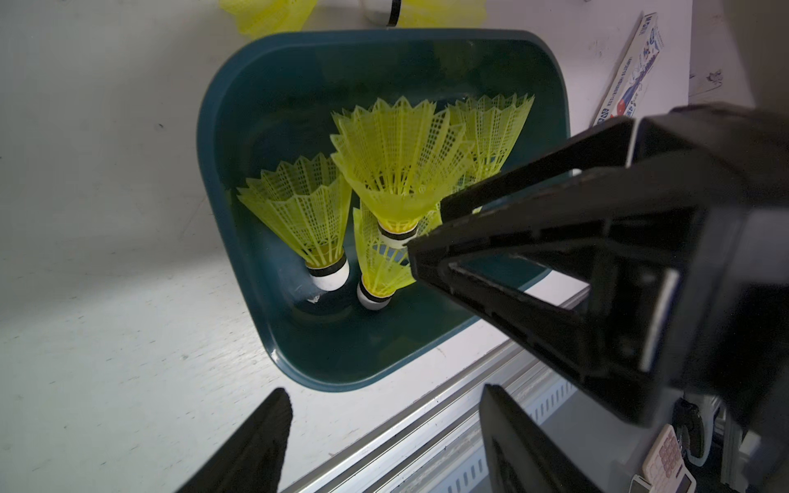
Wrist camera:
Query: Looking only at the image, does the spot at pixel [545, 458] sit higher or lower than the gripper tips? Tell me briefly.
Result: The spot at pixel [545, 458] is lower in the image.
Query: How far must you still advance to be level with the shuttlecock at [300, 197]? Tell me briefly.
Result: About 7.0 centimetres, forward only.
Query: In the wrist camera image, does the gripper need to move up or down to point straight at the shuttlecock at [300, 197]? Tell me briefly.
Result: Camera frame says up.
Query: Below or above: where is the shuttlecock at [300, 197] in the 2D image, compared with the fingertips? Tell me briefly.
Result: In the 2D image, the shuttlecock at [300, 197] is above the fingertips.
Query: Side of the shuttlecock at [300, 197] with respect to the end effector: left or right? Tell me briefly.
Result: The shuttlecock at [300, 197]? left.
